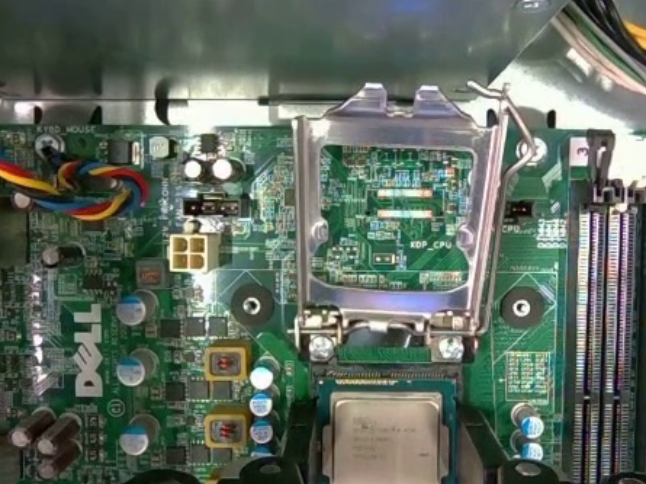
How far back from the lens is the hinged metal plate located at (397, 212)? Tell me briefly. 157 mm from the camera.
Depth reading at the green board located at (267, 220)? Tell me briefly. 160 mm.
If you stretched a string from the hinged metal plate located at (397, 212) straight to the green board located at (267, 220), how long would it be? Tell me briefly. About 36 mm apart.
